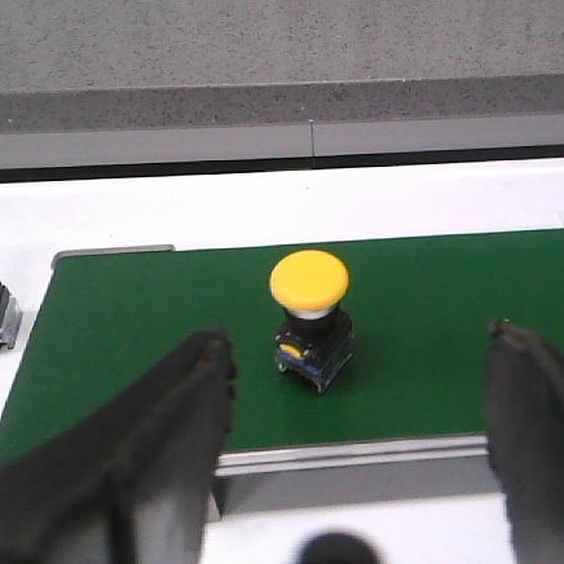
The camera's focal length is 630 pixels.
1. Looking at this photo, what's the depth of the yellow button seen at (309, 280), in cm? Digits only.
31.2
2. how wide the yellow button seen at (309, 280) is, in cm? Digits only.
3.8
